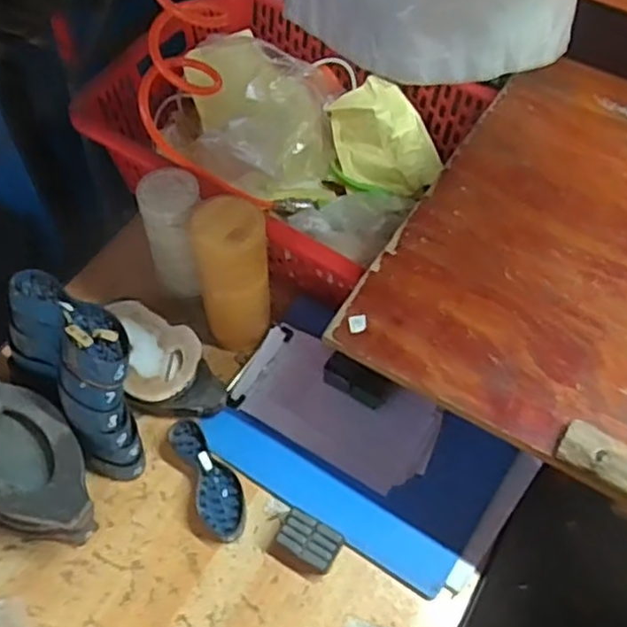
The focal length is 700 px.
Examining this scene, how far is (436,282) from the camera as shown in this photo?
2.168ft

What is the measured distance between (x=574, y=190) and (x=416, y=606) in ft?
1.49

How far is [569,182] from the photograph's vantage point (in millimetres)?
733

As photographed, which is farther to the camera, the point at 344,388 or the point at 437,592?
the point at 344,388

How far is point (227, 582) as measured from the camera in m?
0.72

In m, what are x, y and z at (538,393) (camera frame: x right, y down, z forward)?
(0.192, 0.068, 0.598)

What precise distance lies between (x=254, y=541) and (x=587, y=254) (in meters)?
0.45

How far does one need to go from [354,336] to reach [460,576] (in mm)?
284

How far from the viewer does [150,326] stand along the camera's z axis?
0.82m

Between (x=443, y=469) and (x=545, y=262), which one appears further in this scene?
(x=443, y=469)

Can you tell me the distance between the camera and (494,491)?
2.466 ft

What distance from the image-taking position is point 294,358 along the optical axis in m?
0.84

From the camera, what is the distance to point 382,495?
75.3cm

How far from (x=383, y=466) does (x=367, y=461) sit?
0.061 feet

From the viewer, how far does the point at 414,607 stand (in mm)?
707

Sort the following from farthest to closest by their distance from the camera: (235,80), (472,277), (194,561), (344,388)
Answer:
(235,80) > (344,388) > (194,561) > (472,277)

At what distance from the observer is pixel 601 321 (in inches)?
24.98

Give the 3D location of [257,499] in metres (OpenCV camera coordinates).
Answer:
(-0.061, 0.202, 0.769)

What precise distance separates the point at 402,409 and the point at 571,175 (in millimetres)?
311

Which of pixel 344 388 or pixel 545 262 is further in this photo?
pixel 344 388

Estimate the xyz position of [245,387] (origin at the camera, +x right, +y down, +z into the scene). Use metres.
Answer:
(-0.080, 0.087, 0.829)

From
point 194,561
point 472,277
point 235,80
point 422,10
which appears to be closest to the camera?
point 422,10

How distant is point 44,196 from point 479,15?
0.76 metres
